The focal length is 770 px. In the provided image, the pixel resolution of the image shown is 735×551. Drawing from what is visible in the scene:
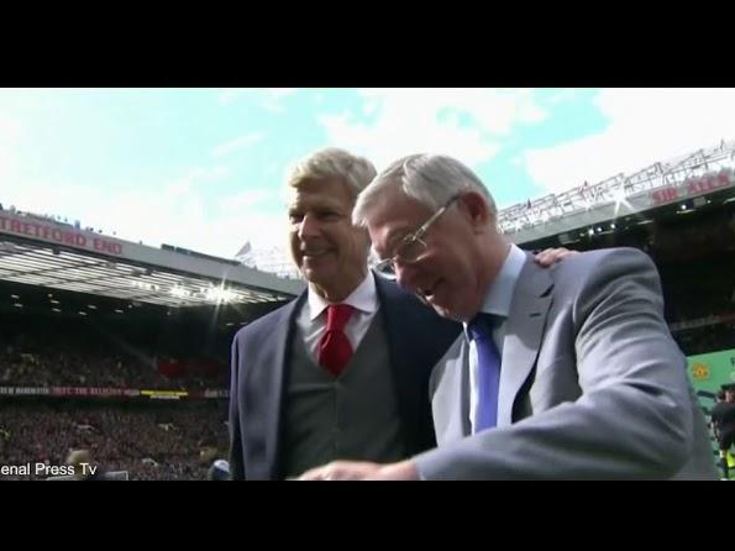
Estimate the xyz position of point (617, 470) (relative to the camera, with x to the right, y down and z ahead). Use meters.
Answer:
(0.21, 0.17, 0.66)

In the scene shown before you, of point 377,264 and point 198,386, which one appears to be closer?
point 377,264

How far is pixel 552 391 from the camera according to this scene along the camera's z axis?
973 millimetres

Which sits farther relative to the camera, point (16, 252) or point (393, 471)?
point (16, 252)

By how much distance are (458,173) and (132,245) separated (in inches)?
721

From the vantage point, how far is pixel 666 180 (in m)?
18.0

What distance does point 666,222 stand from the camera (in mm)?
18646

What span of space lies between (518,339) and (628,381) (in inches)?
14.3

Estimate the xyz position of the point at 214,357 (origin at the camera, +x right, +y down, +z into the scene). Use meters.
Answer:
(-5.09, 2.73, 25.56)

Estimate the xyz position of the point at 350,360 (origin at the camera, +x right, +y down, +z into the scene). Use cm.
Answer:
(-3, 17, 152)

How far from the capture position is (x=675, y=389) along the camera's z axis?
2.41 feet

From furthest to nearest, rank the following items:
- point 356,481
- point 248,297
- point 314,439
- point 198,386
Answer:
1. point 198,386
2. point 248,297
3. point 314,439
4. point 356,481

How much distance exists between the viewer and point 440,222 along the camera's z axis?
1.19m

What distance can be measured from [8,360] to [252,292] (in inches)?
303

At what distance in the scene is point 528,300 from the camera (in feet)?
3.75

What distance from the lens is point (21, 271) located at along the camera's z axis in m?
19.6

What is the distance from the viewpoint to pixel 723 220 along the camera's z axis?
1849 cm

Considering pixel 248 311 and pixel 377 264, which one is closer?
pixel 377 264

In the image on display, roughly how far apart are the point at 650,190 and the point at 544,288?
18.0 metres

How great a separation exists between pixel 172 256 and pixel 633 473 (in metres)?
19.4

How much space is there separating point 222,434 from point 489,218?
2532 centimetres

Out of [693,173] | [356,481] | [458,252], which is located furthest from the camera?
[693,173]

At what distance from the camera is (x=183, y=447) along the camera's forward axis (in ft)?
78.8
